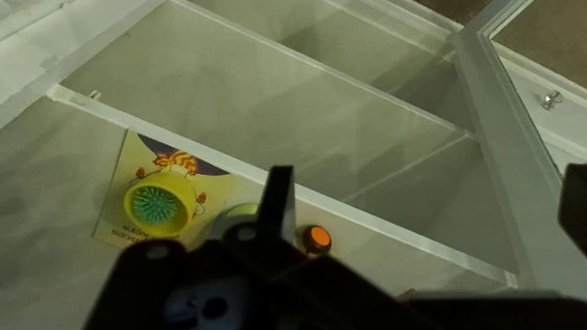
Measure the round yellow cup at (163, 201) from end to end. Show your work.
Actual size ~ 6.0 cm
Edges: (138, 227), (186, 179)
Size in the image = sqrt((186 - 138)**2 + (227 - 179)**2) = 68 px
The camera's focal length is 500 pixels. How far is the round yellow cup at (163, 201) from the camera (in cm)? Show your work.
Distance = focal length * actual size / size in the image = 500 * 6.0 / 68 = 44.1 cm
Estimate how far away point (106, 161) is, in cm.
45.3
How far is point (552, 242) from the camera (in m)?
0.464
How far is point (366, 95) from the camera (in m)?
0.718
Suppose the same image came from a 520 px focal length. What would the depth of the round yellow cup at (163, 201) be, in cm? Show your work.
Distance = focal length * actual size / size in the image = 520 * 6.0 / 68 = 45.9 cm
